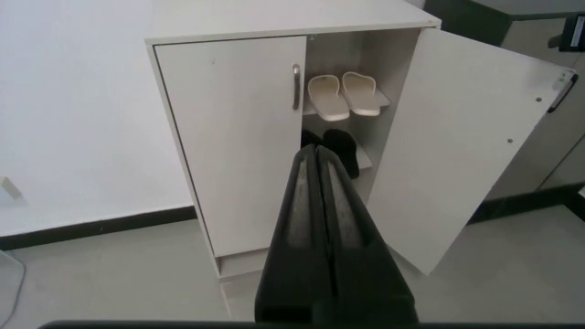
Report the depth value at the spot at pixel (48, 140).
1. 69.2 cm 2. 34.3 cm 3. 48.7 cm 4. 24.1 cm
1. 69.2 cm

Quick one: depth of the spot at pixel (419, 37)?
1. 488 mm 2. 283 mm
1. 488 mm

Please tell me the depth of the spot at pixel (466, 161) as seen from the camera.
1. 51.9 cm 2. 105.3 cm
1. 51.9 cm

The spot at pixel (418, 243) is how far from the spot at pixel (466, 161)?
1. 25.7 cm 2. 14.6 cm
1. 25.7 cm

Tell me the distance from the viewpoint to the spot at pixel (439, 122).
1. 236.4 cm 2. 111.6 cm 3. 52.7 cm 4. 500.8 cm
3. 52.7 cm

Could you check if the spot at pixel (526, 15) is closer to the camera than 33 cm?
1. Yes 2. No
2. No

